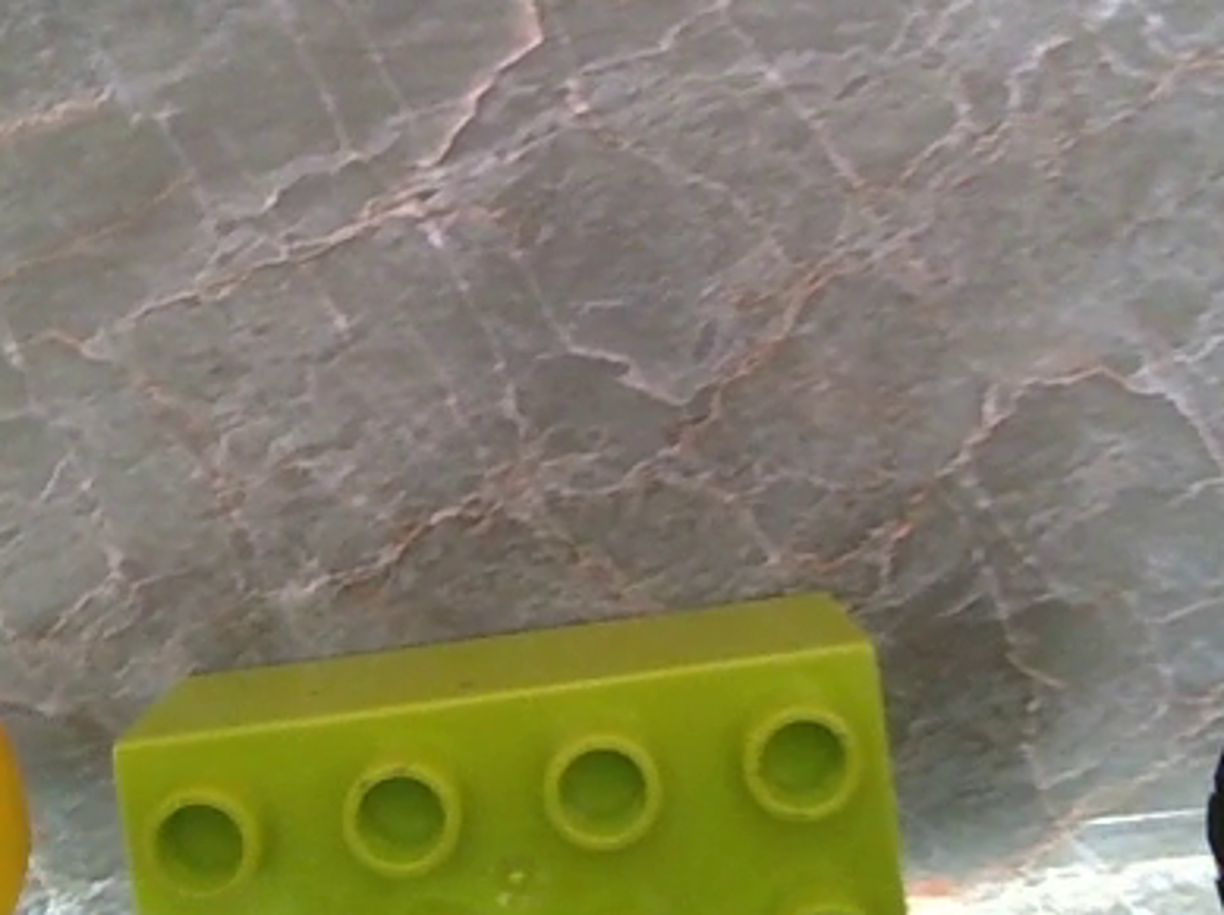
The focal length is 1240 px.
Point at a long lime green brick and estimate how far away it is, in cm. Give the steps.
Pixel: (583, 837)
Endpoints: (136, 899), (890, 798)
Size in the image = sqrt((890 - 136)^2 + (899 - 798)^2) = 761 px
Real size: about 6.0 cm
Distance from the camera = focal length * real size / size in the image = 1240 * 6.0 / 761 = 9.8 cm
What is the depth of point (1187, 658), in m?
0.121
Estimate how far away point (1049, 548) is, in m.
0.121
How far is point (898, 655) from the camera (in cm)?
12.1
